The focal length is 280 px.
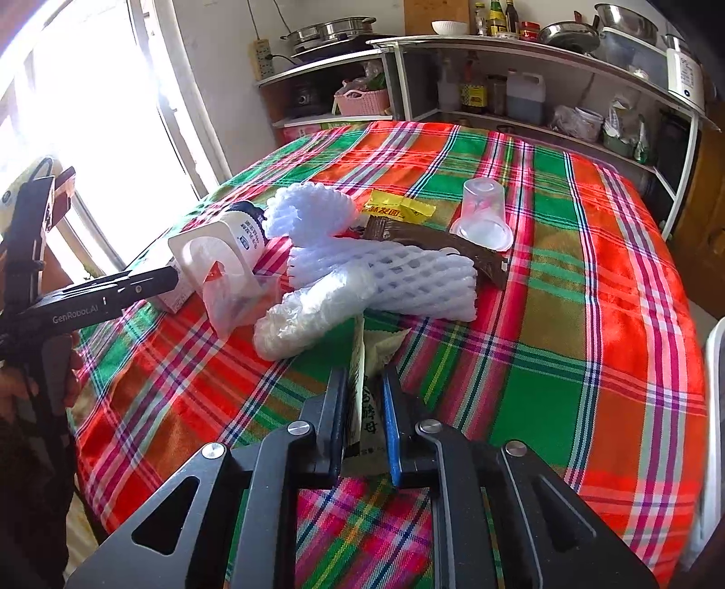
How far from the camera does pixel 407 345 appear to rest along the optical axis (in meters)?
0.141

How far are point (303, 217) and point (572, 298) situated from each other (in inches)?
6.36

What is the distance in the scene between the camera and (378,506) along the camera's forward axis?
93mm

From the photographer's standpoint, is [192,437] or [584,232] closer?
[192,437]

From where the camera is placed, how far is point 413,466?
64mm

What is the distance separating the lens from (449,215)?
8.15 inches

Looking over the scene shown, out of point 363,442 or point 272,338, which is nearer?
point 363,442

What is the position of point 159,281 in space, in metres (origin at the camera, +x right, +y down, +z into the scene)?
(-0.143, -0.017, 0.161)

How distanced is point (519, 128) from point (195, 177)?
1.446 metres

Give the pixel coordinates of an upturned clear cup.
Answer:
(483, 213)

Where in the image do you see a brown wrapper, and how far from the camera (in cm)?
(486, 261), 15.4 cm

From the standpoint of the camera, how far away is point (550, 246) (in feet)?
0.543

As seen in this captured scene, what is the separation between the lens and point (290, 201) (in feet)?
0.382

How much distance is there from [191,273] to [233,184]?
9.59 inches

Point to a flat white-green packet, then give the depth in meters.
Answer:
[360,385], 0.105 meters

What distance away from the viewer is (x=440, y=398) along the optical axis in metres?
0.119

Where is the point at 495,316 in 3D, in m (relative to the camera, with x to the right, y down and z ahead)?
(0.075, 0.006, 0.142)

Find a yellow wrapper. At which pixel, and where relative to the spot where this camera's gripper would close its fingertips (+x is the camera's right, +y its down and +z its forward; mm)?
[399,209], offset (25, -102, 51)

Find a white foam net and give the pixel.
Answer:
(385, 267)

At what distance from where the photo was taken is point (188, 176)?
1.032 meters

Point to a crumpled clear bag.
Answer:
(308, 313)

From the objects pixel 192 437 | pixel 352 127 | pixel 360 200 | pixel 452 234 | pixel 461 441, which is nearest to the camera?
pixel 461 441

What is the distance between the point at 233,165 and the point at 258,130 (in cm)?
21.3
